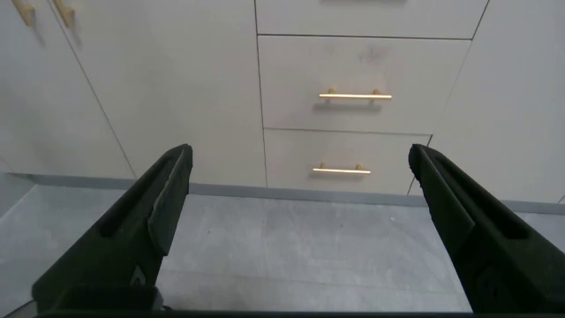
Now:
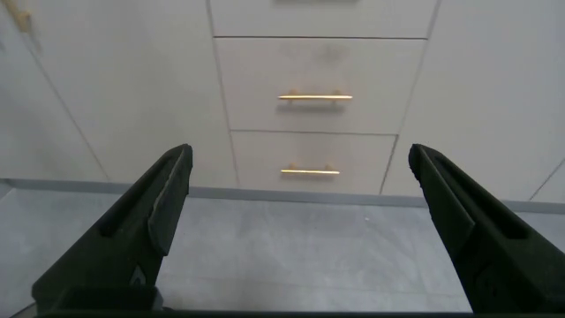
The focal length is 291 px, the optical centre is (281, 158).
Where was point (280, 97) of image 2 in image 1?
[319, 96]
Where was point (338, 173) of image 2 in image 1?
[369, 173]
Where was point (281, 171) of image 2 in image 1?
[312, 170]
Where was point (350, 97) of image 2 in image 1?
[390, 97]
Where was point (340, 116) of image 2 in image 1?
[377, 115]
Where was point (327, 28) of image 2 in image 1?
[373, 28]
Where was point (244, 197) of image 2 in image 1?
[270, 195]
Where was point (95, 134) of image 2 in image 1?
[124, 129]
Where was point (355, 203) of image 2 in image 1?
[380, 203]
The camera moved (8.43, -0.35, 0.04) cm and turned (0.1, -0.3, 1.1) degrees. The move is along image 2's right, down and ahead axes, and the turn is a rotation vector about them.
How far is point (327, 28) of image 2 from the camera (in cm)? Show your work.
Match in image 1: (373, 28)
Lens distortion: small
With the camera's turn undone = (373, 28) rotated by (-0.1, 0.3, -1.1) degrees = (372, 27)
Shift in x = 372 - 327 = 45 px
Pixels from centre = 372 - 281 = 91 px
Depth = (focal length × move right - pixels from centre × move ahead) / shift = (291 × 8.43 - 91 × 0.04) / 45 = (2453.13 - 3.64) / 45 = 2449.49 / 45 = 54.4 cm
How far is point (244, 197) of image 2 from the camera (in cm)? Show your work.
Match in image 1: (270, 195)
Lens distortion: small
With the camera's turn undone = (270, 195) rotated by (-0.1, 0.3, -1.1) degrees = (272, 196)
Shift in x = 272 - 244 = 28 px
Pixels from centre = 272 - 281 = -9 px
Depth = (focal length × move right - pixels from centre × move ahead) / shift = (291 × 8.43 - (-9) × 0.04) / 28 = (2453.13 - (-0.36)) / 28 = 2453.49 / 28 = 87.6 cm
